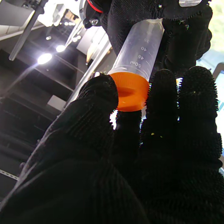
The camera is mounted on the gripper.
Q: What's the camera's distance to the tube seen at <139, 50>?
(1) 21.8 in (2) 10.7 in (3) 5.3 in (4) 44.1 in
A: (3)
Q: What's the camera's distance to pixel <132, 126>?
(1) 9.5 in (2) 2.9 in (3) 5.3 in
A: (3)
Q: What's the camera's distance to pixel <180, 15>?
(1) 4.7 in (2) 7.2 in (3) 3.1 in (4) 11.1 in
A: (1)
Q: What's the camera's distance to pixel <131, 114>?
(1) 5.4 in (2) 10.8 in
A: (1)
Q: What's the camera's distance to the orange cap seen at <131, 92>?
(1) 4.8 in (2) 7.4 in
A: (1)
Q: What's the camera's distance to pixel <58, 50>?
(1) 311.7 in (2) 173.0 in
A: (2)
